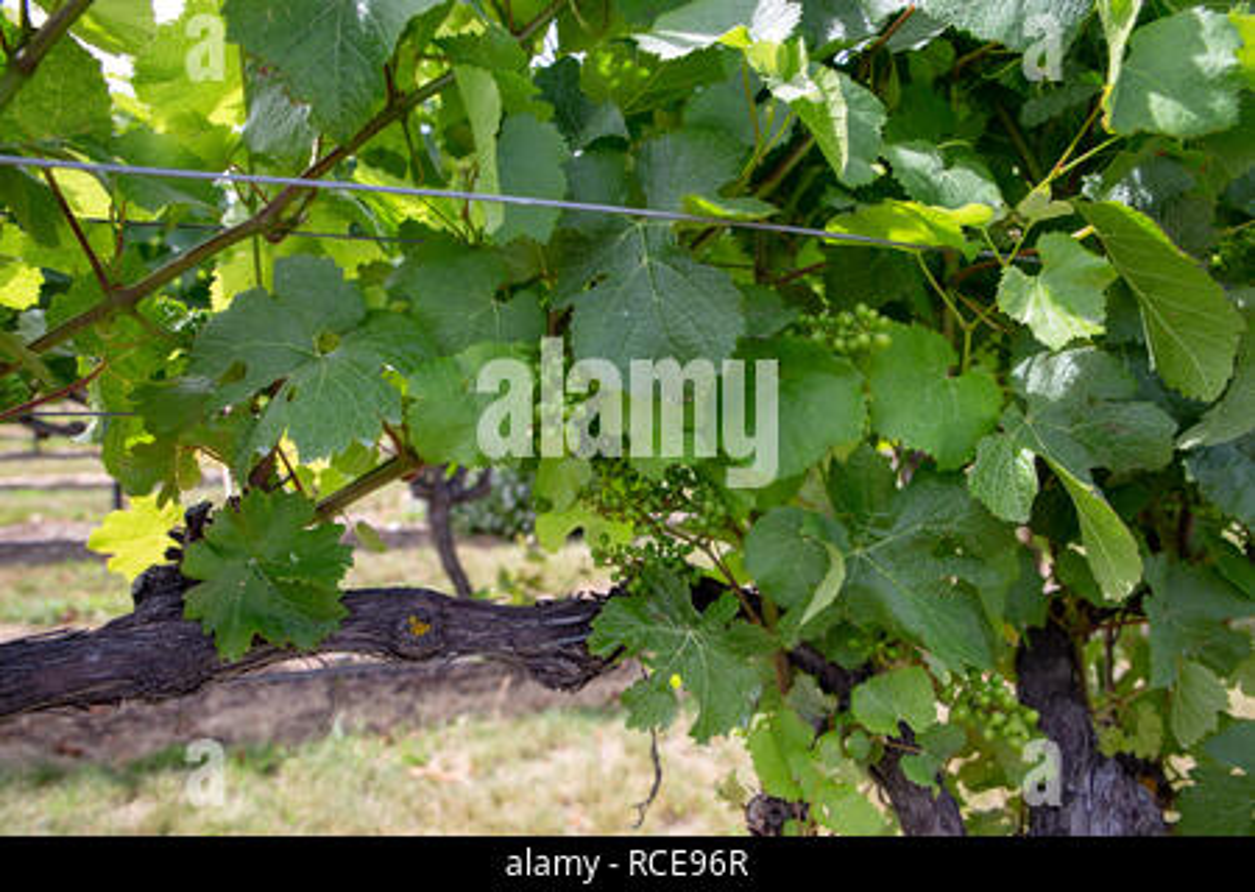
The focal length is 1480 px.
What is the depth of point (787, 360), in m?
0.959
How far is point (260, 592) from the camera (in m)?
0.999
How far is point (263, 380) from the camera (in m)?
0.915
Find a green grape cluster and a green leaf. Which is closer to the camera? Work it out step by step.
Green grape cluster: pixel (651, 517), depth ~ 112.2 cm
Green leaf: pixel (310, 358), depth ~ 93.0 cm
Depths: 93.0 < 112.2
Answer: green leaf
